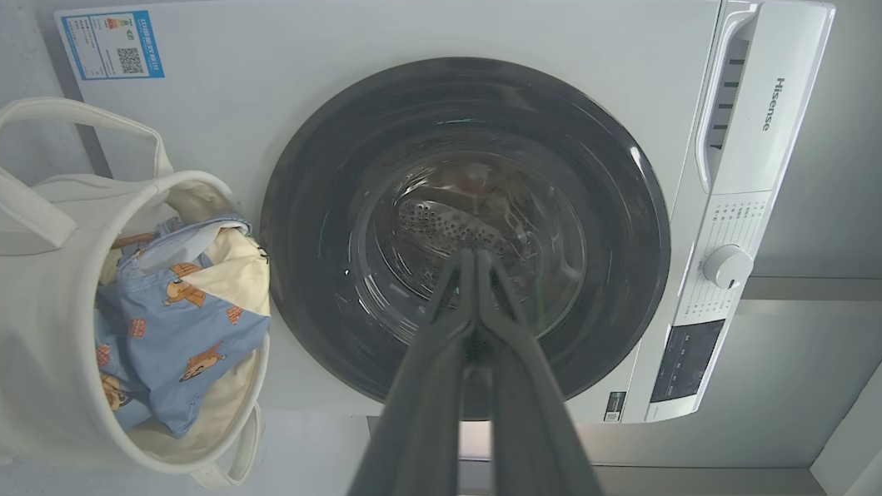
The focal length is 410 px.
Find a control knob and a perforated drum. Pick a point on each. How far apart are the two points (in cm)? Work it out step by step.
Control knob: pixel (726, 267), depth ≈ 50.4 cm
Perforated drum: pixel (443, 226), depth ≈ 55.1 cm
Offset across the image ≈ 35.8 cm
Depth offset = 55.1 - 50.4 = 4.7 cm
Straight-line distance = sqrt(offset across the image^2 + depth offset^2) = sqrt(35.8^2 + 4.7^2) = 36.1 cm
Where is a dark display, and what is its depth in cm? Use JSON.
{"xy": [685, 359], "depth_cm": 60.0}
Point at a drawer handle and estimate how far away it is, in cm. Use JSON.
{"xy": [731, 86], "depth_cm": 43.1}
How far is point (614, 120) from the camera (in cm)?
41.7
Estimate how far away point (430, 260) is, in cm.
57.2
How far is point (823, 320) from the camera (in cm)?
143.5
